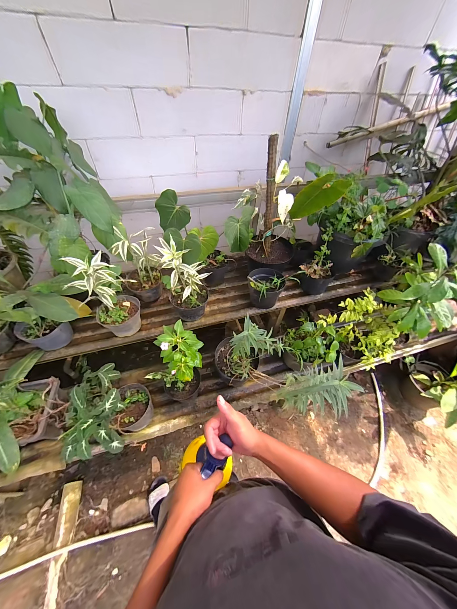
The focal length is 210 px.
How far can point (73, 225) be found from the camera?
29.44 inches

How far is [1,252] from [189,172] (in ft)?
3.745

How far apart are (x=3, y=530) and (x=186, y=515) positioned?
153.6 centimetres

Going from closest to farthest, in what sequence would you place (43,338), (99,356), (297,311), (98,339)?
1. (43,338)
2. (98,339)
3. (99,356)
4. (297,311)

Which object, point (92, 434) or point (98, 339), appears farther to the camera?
point (98, 339)

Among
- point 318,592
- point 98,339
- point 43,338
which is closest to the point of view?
point 318,592

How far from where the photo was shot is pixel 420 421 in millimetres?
1397

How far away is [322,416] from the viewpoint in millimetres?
1418

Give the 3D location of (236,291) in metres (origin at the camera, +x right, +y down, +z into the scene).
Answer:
(0.047, -0.070, 1.173)

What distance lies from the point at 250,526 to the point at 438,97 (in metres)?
2.438

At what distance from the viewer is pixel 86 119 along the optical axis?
1.116 meters

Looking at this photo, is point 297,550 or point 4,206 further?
point 4,206

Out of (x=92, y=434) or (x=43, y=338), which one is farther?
(x=43, y=338)

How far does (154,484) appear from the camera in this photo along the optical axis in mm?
1204

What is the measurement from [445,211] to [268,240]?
3.428ft

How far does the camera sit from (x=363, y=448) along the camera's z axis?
1.318 meters

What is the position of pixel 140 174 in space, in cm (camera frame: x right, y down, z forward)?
(-55.8, -82.6, 134.5)

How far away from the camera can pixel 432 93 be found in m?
1.409

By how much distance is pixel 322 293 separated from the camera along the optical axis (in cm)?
116.5

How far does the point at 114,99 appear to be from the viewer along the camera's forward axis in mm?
1087

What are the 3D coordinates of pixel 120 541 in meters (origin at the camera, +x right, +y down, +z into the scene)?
(-0.531, 1.164, 1.039)

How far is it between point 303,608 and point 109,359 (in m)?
1.865

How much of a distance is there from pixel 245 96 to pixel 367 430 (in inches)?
85.93
